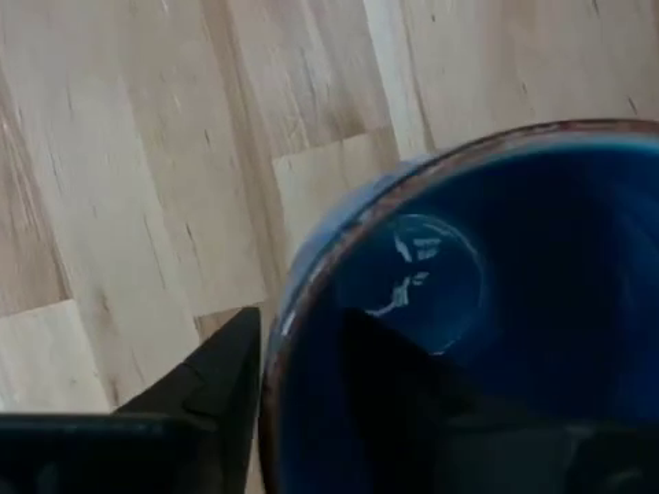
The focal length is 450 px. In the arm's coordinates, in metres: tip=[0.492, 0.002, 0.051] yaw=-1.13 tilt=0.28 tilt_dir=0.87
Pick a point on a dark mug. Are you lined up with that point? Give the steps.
Dark mug: at (515, 251)
Going straight down, the gripper lands at: (307, 328)
Error right in the picture ≈ 0.066 m
Error up in the picture ≈ 0.015 m
Picture right, in the arm's axes = (cos(yaw), sin(yaw)) = (cos(-1.13), sin(-1.13)) = (0.427, -0.904)
Picture up, in the arm's axes = (-sin(yaw), cos(yaw)) = (0.904, 0.427)
Move = error right · picture right + error up · picture up = 0.066 · (0.427, -0.904) + 0.015 · (0.904, 0.427) = (0.042, -0.053) m
New position = tip + move = (0.492, 0.002) + (0.042, -0.053) = (0.534, -0.051) m
Distance to move = √(0.042² + (-0.053)²) = 0.068 m
Lined up (within 0.02 m)? 0.068 ≥ 0.02, so no
